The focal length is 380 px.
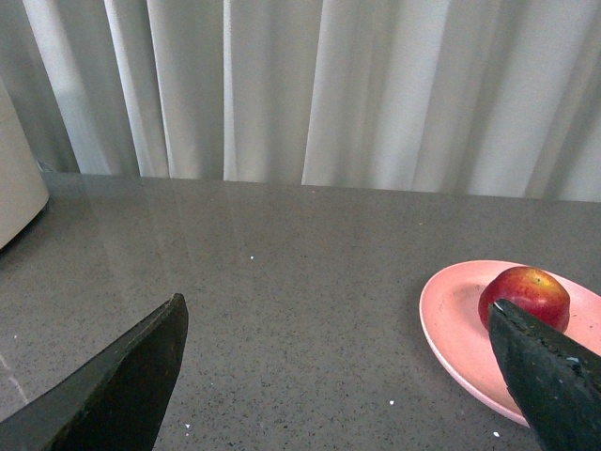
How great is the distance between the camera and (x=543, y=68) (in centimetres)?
57.1

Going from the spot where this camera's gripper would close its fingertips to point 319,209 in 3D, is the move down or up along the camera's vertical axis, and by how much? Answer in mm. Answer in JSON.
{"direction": "up", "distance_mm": 58}

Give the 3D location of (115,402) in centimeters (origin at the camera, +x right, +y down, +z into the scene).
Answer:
(-3.4, 3.2, 6.9)

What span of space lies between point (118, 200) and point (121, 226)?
100 mm

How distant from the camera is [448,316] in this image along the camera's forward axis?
423mm

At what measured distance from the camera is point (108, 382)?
68mm

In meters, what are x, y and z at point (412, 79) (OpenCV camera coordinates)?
(0.181, -0.242, 0.595)

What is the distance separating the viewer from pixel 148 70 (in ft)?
2.08

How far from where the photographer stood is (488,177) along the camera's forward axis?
688 mm

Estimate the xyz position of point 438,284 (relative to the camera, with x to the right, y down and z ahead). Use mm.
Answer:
(166, 63, 448)

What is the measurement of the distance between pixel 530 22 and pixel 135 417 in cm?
69.6

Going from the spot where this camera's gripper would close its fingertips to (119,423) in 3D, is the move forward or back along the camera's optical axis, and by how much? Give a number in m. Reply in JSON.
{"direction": "back", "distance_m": 0.031}

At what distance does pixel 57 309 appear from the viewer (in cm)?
44.4

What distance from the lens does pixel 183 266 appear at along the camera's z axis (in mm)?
512

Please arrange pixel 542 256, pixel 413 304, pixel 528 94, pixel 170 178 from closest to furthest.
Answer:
pixel 413 304, pixel 542 256, pixel 528 94, pixel 170 178

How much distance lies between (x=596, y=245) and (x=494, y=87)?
291 mm

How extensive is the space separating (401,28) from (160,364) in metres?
0.62

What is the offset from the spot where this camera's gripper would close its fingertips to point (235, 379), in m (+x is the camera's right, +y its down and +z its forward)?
(-0.071, 0.121, 0.258)

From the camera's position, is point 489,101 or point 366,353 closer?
point 366,353

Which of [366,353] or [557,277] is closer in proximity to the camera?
[366,353]

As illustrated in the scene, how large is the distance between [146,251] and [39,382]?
22.1 cm

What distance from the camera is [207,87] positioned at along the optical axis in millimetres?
664

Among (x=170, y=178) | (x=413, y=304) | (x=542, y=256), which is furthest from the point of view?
(x=170, y=178)

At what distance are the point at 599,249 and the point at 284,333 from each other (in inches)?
19.08

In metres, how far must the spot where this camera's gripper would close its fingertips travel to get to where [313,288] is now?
0.37

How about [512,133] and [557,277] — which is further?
[512,133]

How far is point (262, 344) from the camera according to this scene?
395mm
